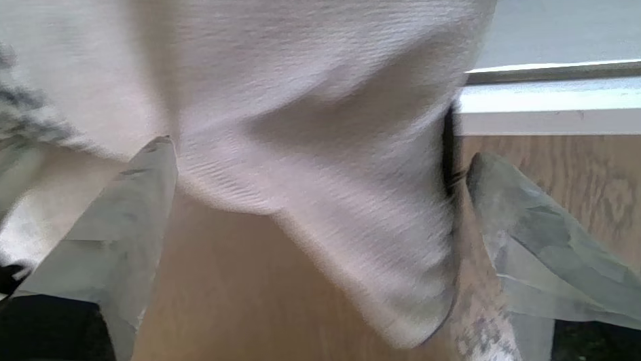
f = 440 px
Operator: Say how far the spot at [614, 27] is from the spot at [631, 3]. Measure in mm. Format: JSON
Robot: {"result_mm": 10}
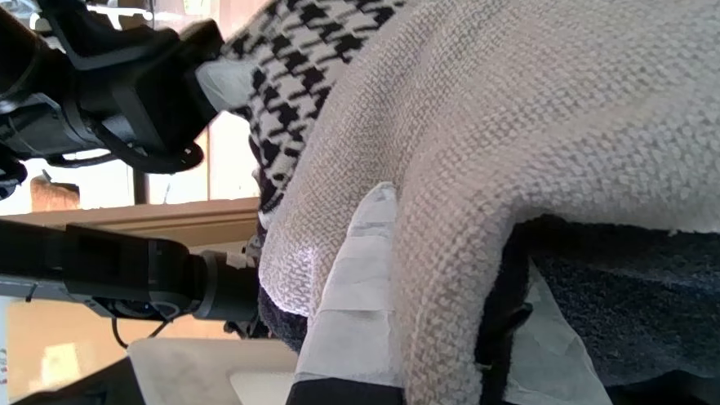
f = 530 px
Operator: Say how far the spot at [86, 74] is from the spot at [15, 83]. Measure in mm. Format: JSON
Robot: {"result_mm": 42}
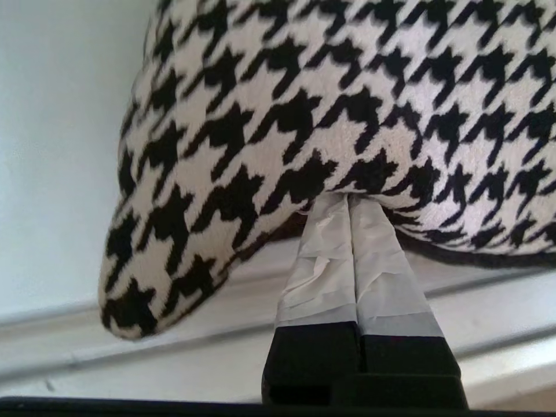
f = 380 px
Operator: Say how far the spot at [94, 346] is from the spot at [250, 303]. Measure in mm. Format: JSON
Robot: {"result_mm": 84}
